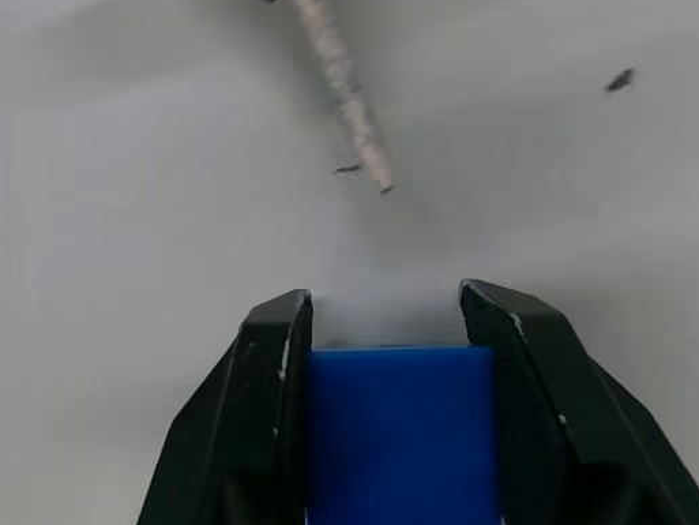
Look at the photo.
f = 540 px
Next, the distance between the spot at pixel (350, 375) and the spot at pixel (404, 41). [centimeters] 8.0 centimeters
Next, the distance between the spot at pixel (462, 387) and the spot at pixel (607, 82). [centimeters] 8.2 centimeters
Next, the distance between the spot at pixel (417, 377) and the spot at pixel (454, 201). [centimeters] 4.8 centimeters
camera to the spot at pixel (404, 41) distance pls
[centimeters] 12.2 centimeters
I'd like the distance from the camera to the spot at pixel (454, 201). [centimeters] 11.5 centimeters
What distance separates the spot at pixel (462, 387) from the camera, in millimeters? 79 millimeters
